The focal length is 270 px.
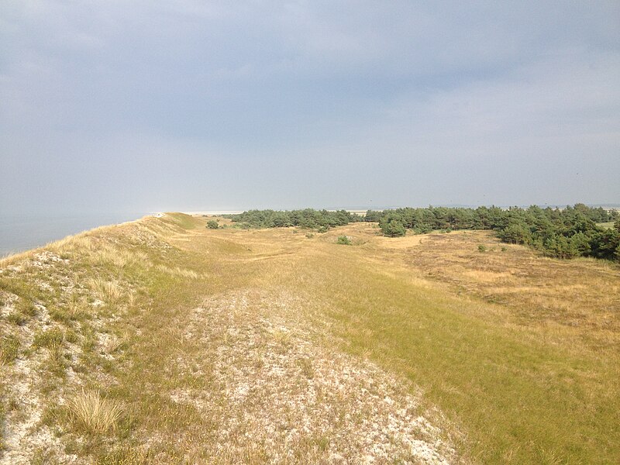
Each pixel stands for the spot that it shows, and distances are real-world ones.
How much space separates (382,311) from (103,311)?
20038 millimetres

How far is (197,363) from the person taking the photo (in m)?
12.0

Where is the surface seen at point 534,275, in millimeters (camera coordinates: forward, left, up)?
(44719, -37295, -7150)

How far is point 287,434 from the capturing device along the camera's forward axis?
28.5 feet

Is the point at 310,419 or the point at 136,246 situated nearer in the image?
the point at 310,419

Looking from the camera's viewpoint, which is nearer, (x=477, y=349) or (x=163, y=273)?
(x=477, y=349)

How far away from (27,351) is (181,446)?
6.43m

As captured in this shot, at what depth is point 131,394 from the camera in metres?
9.45

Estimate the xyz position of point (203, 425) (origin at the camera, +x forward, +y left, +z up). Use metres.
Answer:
(8.56, 3.39, -6.15)

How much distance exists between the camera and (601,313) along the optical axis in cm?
2759

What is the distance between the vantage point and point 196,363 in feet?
39.3

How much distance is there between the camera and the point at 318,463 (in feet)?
25.5

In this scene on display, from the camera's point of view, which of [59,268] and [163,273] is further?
[163,273]

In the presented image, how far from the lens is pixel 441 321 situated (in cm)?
2355

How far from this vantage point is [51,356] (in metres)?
9.39

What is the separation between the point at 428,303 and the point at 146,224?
1956 inches

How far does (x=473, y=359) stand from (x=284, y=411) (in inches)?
557

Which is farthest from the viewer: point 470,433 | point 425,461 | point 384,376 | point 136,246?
point 136,246

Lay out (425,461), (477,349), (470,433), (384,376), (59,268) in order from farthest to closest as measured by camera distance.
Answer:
(477,349), (59,268), (384,376), (470,433), (425,461)

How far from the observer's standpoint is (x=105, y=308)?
14688 millimetres

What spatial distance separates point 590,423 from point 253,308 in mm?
18346

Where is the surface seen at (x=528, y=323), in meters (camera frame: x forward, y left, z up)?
(25.61, -20.77, -8.67)

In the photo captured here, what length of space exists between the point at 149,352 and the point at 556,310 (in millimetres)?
37983
